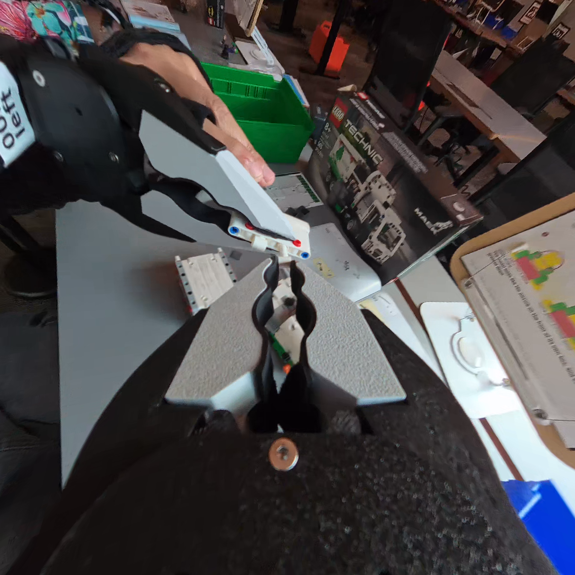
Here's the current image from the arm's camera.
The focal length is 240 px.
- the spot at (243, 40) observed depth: 1076 mm.
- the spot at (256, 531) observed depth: 40 mm.
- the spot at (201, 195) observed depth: 168 mm.
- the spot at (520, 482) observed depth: 322 mm.
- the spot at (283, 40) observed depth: 3220 mm.
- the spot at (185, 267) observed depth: 346 mm.
